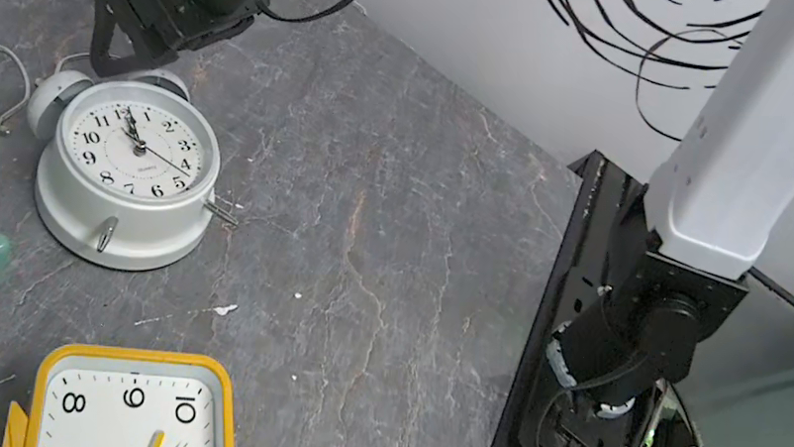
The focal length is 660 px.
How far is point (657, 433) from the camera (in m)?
0.497
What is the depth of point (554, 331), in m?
0.511
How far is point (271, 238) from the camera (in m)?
0.482
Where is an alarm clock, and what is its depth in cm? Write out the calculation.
Location: (131, 158)
Endpoints: (123, 80), (123, 269)
Span in pixels = 269 − 80 = 189 px
Real span ≈ 12.1 cm
Depth = focal length × real span ÷ span in pixels = 660 × 12.1 ÷ 189 = 42.3 cm
